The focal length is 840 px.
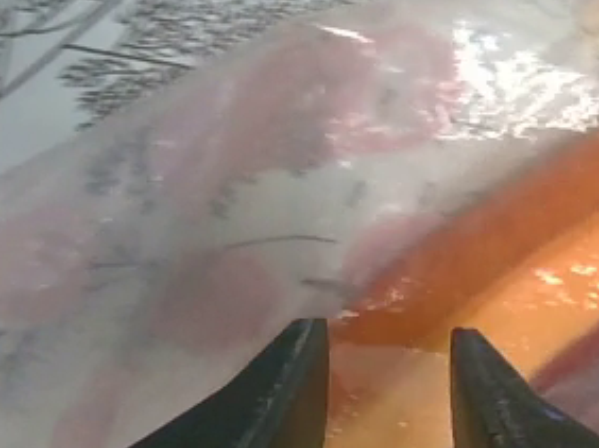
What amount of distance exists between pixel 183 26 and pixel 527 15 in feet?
0.217

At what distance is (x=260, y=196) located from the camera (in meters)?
0.166

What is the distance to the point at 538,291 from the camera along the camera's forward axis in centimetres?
15.8

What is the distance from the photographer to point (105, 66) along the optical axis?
0.485ft

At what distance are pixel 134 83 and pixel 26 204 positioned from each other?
3.0 centimetres

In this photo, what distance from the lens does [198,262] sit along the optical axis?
0.557 feet

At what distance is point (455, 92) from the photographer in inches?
6.48

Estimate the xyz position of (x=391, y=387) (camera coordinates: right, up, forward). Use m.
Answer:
(0.019, -0.032, 0.164)

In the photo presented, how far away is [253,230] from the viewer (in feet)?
0.555

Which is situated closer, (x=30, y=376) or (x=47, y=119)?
(x=47, y=119)

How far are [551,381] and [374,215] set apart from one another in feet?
0.170

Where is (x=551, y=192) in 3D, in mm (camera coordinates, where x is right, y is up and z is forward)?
(51, 6, 164)

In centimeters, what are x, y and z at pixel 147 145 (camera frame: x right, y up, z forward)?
(-2.7, 1.4, 15.6)

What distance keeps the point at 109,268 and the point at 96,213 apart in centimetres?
1.2

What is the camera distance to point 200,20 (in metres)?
0.147

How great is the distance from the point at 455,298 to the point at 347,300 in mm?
30

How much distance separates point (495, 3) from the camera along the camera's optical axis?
0.518 ft

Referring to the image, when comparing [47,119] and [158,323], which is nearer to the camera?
[47,119]

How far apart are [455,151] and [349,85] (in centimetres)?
2.8

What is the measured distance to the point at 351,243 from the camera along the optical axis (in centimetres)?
17.6
